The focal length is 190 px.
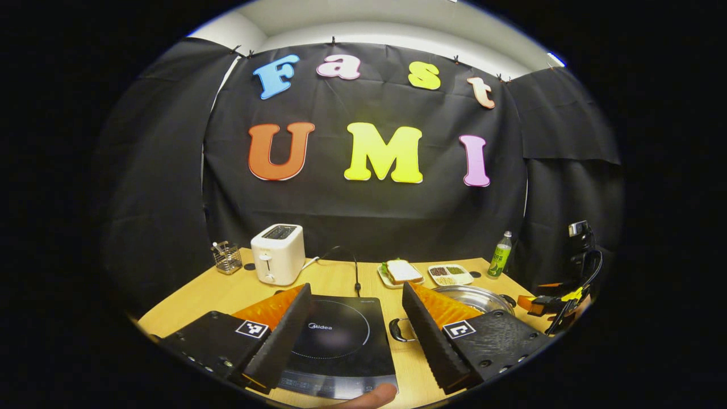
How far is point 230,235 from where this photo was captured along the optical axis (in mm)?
690

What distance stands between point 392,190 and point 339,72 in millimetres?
734

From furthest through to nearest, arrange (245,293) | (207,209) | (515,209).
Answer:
(515,209) → (207,209) → (245,293)

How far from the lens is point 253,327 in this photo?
0.060 metres

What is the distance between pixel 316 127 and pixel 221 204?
1.940 ft

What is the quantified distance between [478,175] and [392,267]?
2.116ft

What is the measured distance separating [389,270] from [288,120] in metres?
0.800

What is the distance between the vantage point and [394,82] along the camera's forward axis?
2.255 ft

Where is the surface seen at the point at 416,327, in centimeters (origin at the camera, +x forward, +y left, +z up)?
(9.5, -3.8, -9.5)

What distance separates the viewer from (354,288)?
0.484 metres

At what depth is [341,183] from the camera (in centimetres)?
73.8

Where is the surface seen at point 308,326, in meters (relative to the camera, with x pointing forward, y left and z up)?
(0.268, 0.103, -0.263)

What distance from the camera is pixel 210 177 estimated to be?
616mm

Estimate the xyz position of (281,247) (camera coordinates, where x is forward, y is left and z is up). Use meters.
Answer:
(0.434, 0.211, -0.120)

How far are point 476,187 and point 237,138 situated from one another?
116.2cm

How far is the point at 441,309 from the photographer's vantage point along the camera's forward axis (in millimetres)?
92

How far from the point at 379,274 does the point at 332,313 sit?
0.288m

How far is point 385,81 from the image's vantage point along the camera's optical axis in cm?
68.4

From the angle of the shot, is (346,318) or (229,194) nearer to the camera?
(346,318)

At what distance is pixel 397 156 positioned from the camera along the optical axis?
0.745 m

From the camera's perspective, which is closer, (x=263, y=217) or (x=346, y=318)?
(x=346, y=318)

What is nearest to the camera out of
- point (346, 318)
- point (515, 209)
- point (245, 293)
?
point (346, 318)

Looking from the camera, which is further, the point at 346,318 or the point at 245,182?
the point at 245,182
